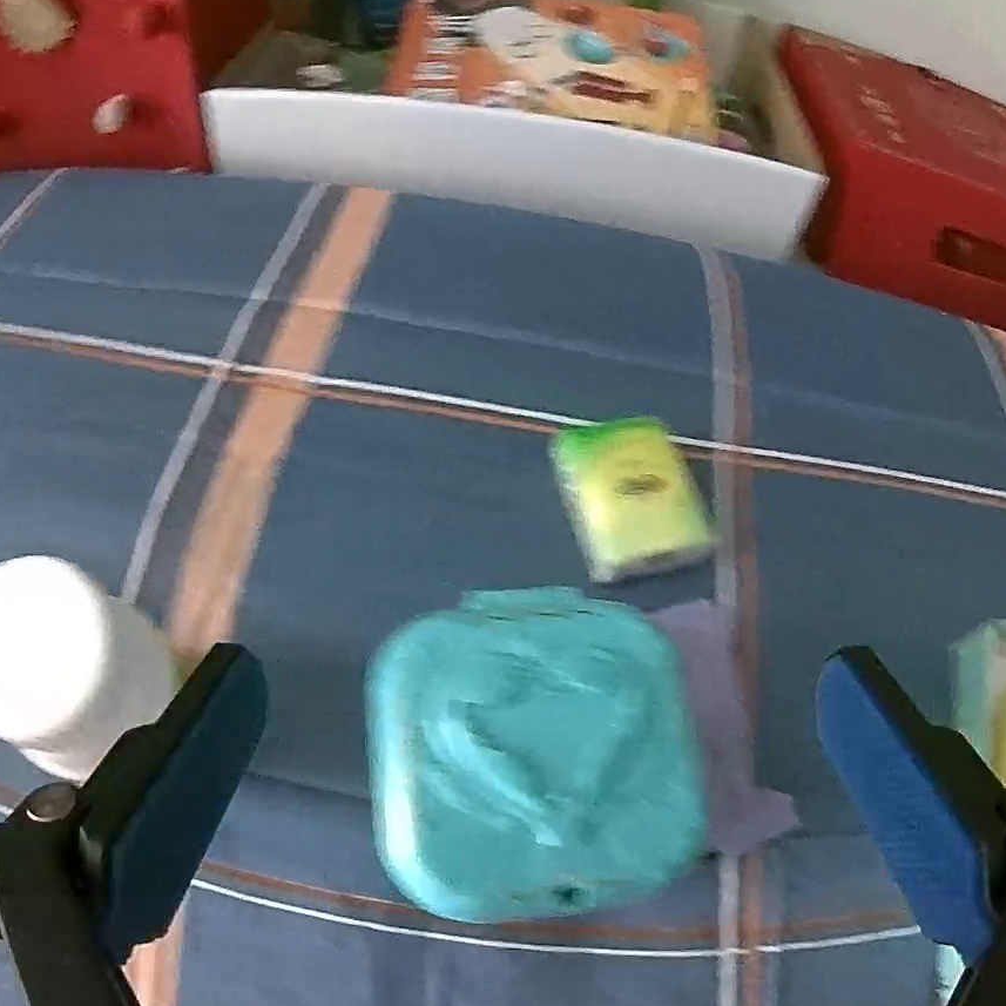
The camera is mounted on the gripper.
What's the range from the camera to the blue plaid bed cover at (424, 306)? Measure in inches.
Roughly 13.9 in.
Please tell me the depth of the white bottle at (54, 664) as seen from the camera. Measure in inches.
Looks like 5.6 in.
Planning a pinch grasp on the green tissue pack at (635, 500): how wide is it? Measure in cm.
Somewhere near 5.4 cm.
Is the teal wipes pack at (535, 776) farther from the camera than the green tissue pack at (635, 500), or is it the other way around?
The green tissue pack, it's more distant.
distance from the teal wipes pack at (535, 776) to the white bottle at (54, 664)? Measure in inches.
~4.8 in
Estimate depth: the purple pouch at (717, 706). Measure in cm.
The camera is 25.7 cm from the purple pouch at (717, 706).
